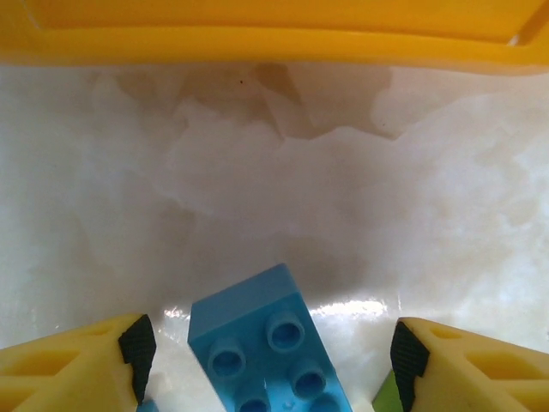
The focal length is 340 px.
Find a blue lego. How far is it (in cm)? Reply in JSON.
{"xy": [254, 341], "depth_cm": 8.4}
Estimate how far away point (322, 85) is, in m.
0.095
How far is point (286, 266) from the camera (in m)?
0.103
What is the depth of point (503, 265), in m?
0.118
